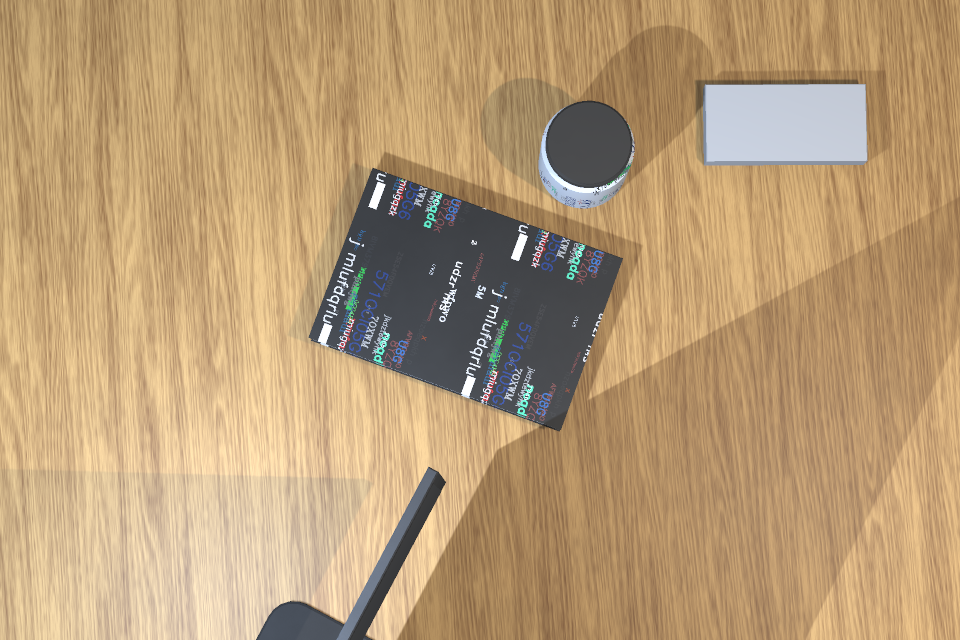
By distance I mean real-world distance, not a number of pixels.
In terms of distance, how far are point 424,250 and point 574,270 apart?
0.140m

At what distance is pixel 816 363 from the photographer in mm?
1843

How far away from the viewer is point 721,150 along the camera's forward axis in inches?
72.46

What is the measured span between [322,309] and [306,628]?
29.3cm

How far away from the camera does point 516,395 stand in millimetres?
1808

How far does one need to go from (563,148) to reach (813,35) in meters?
0.298

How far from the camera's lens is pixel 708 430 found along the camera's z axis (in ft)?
6.025

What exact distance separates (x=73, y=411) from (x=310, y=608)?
28.8 cm

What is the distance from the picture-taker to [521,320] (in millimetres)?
1816

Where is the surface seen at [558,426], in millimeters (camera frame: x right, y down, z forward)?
(72, 98, 1806)

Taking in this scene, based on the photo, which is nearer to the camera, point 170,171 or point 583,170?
point 583,170

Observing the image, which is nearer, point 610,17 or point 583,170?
point 583,170

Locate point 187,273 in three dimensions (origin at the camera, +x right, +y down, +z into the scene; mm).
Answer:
(-275, -44, 1851)

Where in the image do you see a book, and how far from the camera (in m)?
[465, 299], 1.818 m

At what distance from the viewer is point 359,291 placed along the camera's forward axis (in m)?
1.818

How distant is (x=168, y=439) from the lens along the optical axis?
183.5 centimetres

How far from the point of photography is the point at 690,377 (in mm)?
1841
